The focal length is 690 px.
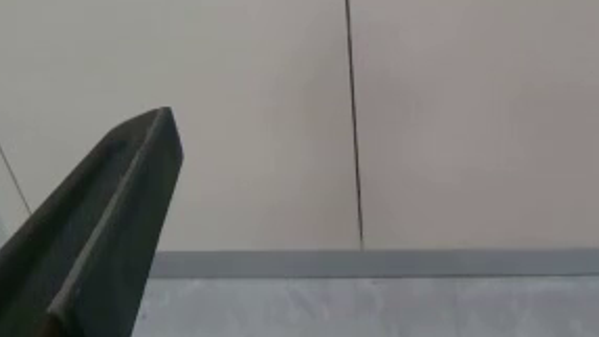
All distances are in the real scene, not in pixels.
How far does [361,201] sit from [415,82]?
0.180 metres

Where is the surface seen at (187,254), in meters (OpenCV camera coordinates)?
(-0.141, 0.109, 0.899)

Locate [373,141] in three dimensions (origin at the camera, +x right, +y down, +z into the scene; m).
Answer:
(0.082, -0.031, 0.746)

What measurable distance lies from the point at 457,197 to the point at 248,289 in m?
0.334

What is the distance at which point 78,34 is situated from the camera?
685mm

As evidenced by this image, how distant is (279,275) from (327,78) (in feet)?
1.206

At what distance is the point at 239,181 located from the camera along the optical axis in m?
0.801

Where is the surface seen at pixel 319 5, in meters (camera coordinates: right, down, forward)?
(0.019, -0.154, 0.643)

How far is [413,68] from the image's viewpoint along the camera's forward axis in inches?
26.76

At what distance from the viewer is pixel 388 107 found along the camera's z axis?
714 mm

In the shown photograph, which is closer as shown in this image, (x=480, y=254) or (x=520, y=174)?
(x=520, y=174)

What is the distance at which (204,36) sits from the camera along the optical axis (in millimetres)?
676

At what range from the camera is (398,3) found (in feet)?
2.080

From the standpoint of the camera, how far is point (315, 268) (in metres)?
0.953

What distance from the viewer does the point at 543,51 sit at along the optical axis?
0.653 meters

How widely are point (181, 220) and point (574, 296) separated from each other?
531mm

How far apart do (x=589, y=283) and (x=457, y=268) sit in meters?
0.185

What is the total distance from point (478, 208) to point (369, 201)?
0.430ft

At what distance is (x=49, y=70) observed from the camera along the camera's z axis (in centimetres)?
71.6
